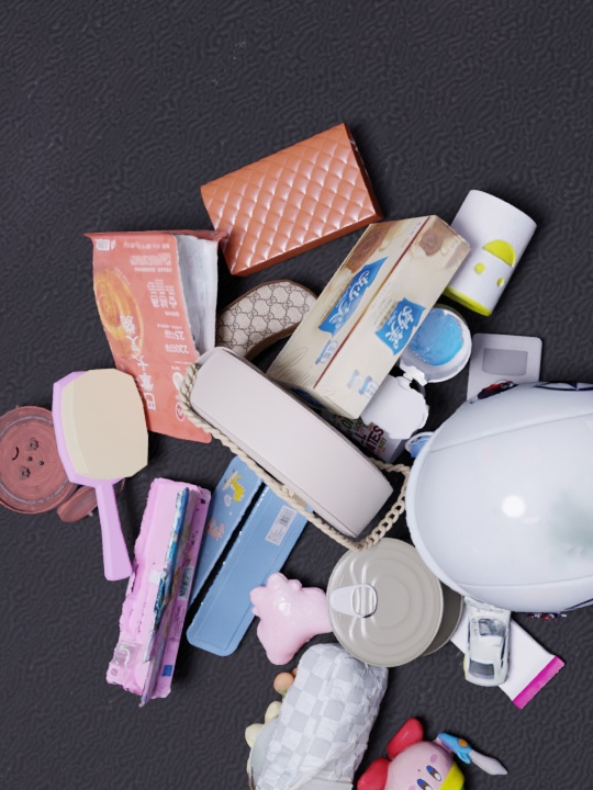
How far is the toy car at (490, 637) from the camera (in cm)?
104.6
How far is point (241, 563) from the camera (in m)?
1.08
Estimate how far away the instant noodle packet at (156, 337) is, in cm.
107.5
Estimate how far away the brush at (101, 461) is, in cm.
108.2
